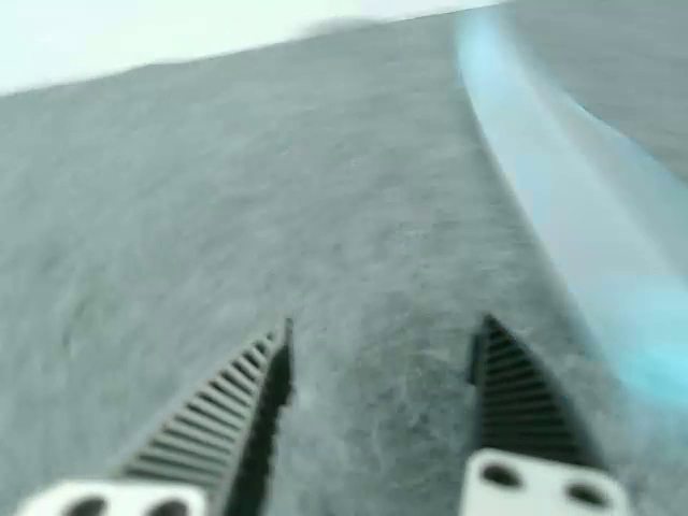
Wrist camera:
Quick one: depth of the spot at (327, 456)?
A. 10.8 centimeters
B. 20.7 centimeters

B. 20.7 centimeters

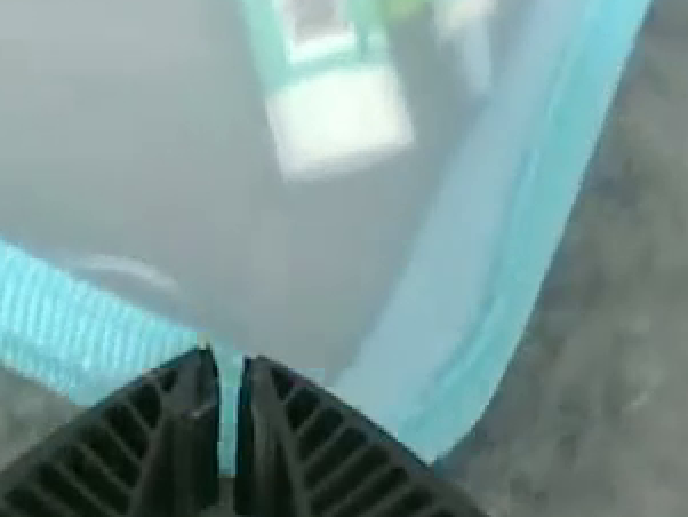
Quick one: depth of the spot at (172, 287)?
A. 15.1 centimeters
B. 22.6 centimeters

A. 15.1 centimeters

